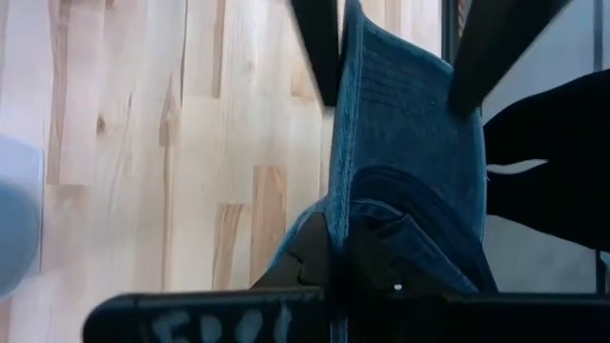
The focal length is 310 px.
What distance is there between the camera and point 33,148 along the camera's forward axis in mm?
329

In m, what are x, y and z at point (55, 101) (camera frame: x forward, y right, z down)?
(0.338, -0.279, -0.081)

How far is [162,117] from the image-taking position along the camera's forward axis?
36.9 centimetres

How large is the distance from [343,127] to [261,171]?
0.302 meters

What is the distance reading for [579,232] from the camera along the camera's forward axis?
64.9 cm

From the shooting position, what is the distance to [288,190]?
0.407 metres

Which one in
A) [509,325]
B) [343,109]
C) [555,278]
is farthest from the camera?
[555,278]

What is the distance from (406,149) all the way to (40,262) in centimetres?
38.7

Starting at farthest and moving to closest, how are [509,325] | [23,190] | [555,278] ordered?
[555,278], [23,190], [509,325]

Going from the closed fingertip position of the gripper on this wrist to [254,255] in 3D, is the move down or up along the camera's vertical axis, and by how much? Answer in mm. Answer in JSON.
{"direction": "down", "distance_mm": 84}

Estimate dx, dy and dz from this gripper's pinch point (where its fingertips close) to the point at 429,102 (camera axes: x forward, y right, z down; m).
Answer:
(0.092, 0.069, -0.066)

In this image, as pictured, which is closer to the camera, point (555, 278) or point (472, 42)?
point (472, 42)

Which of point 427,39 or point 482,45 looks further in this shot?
point 427,39

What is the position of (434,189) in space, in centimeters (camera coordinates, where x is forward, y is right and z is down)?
(21.1, 8.7, 1.0)

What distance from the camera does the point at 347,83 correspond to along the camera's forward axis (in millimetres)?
110

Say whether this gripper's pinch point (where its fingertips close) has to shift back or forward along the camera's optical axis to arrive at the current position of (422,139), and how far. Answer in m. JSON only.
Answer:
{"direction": "forward", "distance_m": 0.095}

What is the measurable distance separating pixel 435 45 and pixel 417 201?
0.367m

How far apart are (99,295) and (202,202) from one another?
149 mm

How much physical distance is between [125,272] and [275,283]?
1.186ft

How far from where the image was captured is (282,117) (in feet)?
1.351

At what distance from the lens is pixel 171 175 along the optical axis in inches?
14.48

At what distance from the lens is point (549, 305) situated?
0.119ft

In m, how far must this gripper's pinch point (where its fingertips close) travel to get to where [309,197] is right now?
0.306

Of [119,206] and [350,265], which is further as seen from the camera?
[119,206]

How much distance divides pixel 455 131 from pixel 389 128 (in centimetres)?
5.1

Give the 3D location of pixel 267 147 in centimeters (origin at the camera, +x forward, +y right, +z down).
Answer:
(40.3, -5.2, -3.6)

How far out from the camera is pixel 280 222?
402 millimetres
